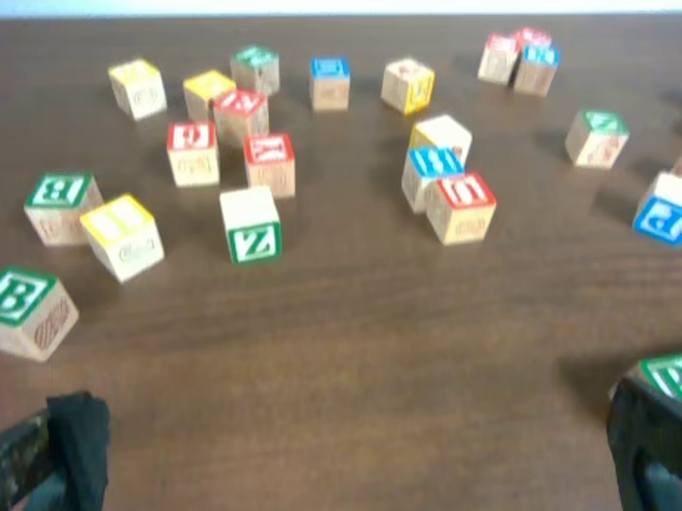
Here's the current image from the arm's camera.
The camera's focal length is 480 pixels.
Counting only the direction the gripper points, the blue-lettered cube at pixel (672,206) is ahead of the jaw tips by 8.4 inches.
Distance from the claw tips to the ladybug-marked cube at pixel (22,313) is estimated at 7.5 inches.
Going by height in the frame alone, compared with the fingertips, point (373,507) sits lower.
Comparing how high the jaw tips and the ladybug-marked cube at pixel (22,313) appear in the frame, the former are lower.
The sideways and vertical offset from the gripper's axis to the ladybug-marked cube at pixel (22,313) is 5.7 inches left and 2.0 inches down.
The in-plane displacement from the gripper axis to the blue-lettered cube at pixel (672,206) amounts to 8.3 inches right and 1.5 inches down.
